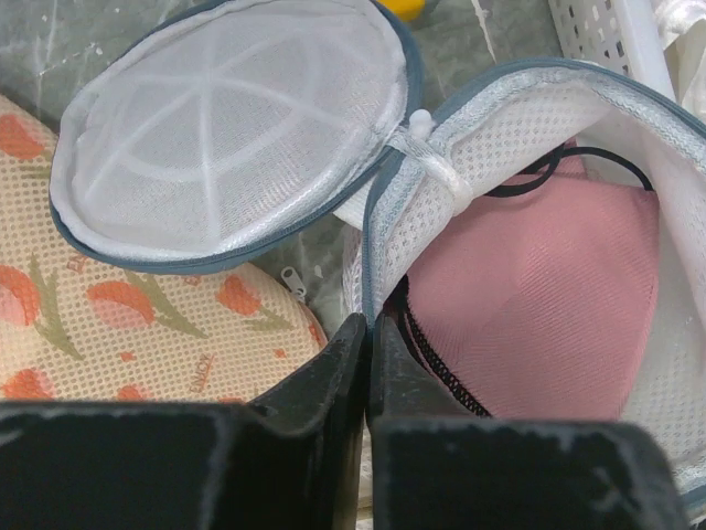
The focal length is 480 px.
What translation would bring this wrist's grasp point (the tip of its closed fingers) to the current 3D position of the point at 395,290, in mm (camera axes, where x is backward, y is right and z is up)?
(-19, 9, 9)

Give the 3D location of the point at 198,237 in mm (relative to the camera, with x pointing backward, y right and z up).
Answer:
(-175, -55, 10)

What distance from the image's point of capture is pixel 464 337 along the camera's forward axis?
19.9 centimetres

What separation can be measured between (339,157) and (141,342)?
0.14 m

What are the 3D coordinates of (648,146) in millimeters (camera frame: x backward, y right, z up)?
(-172, 113, 45)

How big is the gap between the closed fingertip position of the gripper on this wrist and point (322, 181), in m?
0.05

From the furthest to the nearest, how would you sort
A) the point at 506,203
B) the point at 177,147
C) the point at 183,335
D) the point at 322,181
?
the point at 183,335 → the point at 506,203 → the point at 177,147 → the point at 322,181

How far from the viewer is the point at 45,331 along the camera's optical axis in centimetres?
22.1

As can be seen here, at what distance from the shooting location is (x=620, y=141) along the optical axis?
18.6cm

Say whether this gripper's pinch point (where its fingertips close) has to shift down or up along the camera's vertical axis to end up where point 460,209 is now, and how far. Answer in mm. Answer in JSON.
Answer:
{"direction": "up", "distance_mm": 38}

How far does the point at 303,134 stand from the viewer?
0.572 ft

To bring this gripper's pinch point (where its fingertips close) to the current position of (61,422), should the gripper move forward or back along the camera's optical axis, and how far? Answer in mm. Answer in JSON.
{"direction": "back", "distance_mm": 114}

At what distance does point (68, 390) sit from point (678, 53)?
32.9 centimetres

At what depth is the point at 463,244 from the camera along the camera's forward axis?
8.04 inches

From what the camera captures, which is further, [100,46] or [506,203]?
[100,46]

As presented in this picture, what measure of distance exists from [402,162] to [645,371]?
14.3 centimetres

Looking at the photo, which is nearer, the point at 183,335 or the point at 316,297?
the point at 183,335

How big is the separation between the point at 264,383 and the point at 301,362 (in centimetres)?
2.4

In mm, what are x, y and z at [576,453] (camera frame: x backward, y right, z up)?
(-31, 15, -13)

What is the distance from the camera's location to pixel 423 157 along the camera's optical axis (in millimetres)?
160

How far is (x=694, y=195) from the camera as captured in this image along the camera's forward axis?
166 mm

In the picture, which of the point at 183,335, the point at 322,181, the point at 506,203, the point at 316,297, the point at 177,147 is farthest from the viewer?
the point at 316,297

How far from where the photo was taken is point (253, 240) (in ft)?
0.55

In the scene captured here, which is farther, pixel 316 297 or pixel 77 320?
pixel 316 297

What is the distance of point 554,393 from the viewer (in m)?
0.20

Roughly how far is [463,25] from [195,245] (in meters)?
0.20
